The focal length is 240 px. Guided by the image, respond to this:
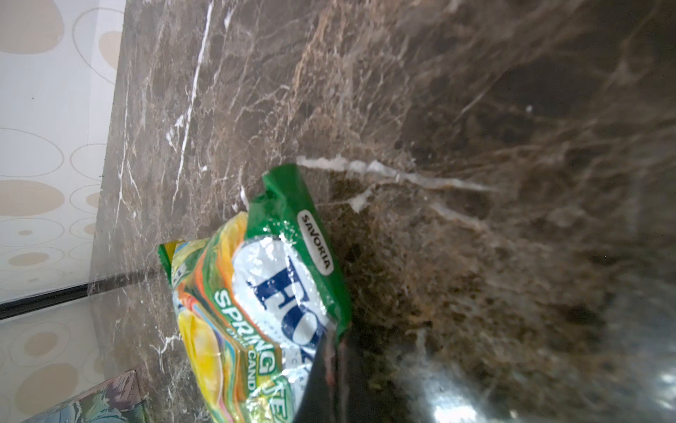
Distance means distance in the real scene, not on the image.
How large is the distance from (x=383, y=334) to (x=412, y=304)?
0.065 ft

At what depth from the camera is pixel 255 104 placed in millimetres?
139

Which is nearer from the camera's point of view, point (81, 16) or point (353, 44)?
point (353, 44)

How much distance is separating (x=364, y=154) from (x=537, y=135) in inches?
2.16

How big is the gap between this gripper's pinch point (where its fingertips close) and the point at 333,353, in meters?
0.019

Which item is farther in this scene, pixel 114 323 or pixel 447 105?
pixel 114 323

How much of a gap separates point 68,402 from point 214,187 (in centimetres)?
43.2

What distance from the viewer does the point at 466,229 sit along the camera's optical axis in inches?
3.04

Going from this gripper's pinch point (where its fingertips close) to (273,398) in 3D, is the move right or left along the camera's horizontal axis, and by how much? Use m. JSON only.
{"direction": "left", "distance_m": 0.027}

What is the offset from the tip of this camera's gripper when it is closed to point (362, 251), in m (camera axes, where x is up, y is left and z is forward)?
(0.034, -0.010, 0.007)

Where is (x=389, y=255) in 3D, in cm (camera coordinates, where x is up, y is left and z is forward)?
(-1.7, -2.1, 9.4)

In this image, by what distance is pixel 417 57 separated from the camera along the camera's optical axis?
0.082 m

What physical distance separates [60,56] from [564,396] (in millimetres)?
542

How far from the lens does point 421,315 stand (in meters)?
0.089

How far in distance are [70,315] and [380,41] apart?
3.550 feet

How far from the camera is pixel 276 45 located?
12.3 centimetres

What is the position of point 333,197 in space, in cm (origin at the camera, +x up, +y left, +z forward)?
(0.5, 0.1, 10.9)

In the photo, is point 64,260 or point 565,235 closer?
point 565,235

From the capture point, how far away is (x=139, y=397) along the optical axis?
391mm

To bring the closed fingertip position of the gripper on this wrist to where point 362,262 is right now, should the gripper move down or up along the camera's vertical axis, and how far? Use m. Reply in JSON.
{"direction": "up", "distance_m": 0.029}

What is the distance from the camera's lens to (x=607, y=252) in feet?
0.192

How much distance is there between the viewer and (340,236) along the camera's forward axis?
0.109 meters

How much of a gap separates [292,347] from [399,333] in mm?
43

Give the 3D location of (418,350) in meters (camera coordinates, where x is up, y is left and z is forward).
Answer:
(-0.050, -0.031, 0.091)

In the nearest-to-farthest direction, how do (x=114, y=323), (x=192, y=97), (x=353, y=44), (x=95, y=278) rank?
(x=353, y=44), (x=192, y=97), (x=114, y=323), (x=95, y=278)

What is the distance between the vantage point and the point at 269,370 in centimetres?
9.7

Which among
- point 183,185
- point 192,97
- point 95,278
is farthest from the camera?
point 95,278
